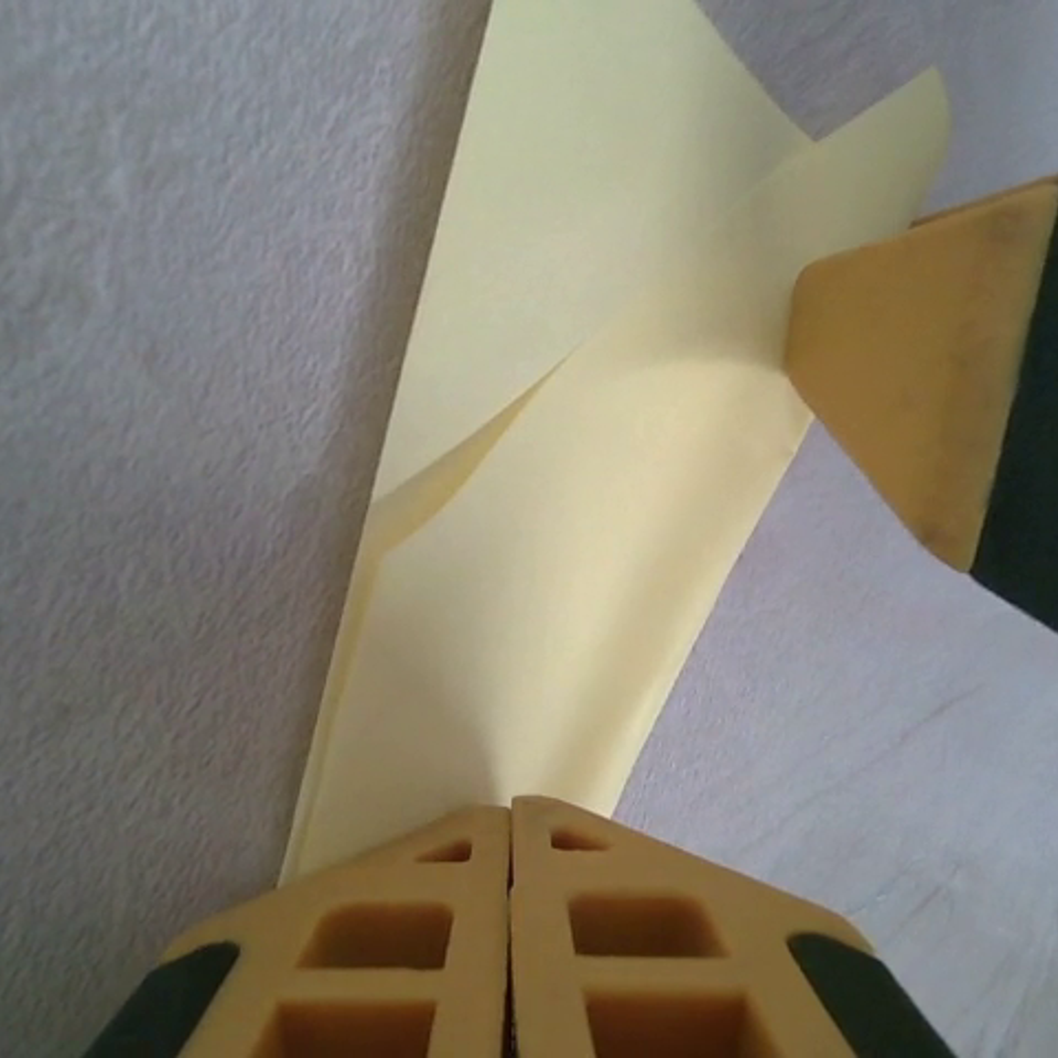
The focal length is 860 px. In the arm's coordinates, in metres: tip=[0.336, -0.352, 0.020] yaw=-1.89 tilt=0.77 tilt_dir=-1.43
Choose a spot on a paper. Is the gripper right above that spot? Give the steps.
Paper: pixel (558, 530)
Going straight down, the gripper lands at: (494, 830)
Gap right in the picture ≈ 0.007 m
Gap up in the picture ≈ 0.033 m
Picture right, in the arm's axes = (cos(yaw), sin(yaw)) = (cos(-1.89), sin(-1.89)) = (-0.314, -0.949)
Picture up, in the arm's axes = (-sin(yaw), cos(yaw)) = (0.949, -0.314)
Move = gap right × picture right + gap up × picture up = 0.007 × (-0.314, -0.949) + 0.033 × (0.949, -0.314) = (0.029, -0.017) m
Goal = tip + move = (0.336, -0.352) + (0.029, -0.017) = (0.365, -0.369) m
Length of the move = √(0.029² + (-0.017)²) = 0.034 m
Lined up (within 0.02 m)? 0.034 ≥ 0.02, so no
